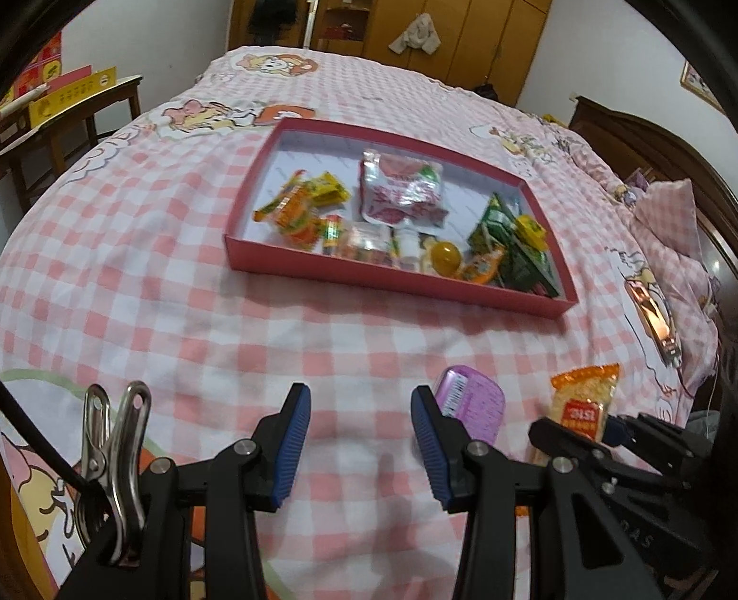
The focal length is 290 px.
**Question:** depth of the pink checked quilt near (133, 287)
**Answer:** approximately 0.144 m

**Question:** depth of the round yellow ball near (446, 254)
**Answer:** approximately 0.209 m

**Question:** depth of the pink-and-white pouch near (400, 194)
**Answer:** approximately 0.213 m

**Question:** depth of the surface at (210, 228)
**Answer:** approximately 0.188 m

